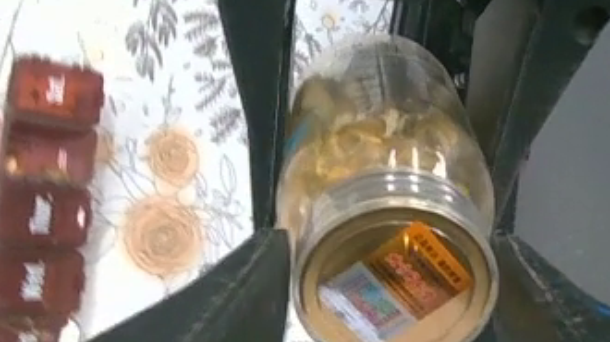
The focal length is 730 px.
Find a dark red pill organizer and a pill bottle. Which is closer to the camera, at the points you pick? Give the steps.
Dark red pill organizer: at (37, 148), depth: about 31.5 cm
Pill bottle: at (387, 207), depth: about 13.1 cm
Comparison: 13.1 < 31.5
Closer to the camera: pill bottle
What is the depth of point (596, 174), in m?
0.59
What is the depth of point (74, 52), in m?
0.36
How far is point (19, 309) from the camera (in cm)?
29.6
